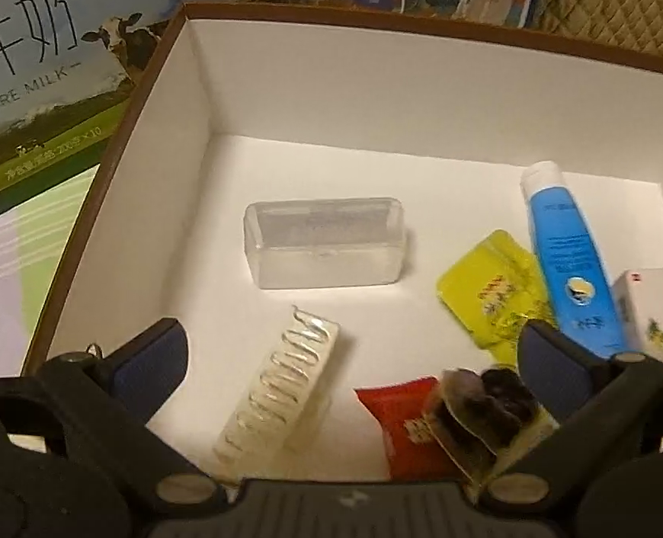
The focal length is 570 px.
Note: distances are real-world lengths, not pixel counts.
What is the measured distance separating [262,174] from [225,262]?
0.227ft

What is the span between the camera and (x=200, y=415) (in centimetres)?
30.1

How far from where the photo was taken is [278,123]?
0.374 meters

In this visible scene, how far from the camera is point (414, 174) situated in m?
0.377

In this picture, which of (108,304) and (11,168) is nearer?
(108,304)

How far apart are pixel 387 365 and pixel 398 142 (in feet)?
0.498

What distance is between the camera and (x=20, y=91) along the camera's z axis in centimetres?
29.5

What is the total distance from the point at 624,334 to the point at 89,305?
28.9 cm

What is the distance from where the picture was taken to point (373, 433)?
0.296 meters

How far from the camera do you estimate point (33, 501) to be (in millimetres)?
57

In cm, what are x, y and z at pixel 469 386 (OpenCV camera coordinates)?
(6.3, 5.6, 25.7)

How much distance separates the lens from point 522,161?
375 mm

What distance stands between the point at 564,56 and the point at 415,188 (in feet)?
0.433

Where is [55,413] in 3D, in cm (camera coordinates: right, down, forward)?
(-4.6, 2.5, 8.5)

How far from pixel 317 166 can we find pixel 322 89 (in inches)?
2.28

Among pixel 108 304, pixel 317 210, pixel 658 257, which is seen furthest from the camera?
pixel 658 257

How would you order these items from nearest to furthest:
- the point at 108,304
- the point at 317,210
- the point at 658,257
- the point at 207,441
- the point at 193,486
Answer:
the point at 193,486, the point at 108,304, the point at 207,441, the point at 317,210, the point at 658,257

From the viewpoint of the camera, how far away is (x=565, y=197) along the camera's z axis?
0.336 metres

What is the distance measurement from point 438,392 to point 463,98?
176mm

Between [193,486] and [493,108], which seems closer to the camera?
[193,486]

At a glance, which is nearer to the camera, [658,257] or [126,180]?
[126,180]

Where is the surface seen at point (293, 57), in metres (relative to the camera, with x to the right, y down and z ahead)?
(-0.023, -0.125, 0.320)

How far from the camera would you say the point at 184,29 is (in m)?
0.301
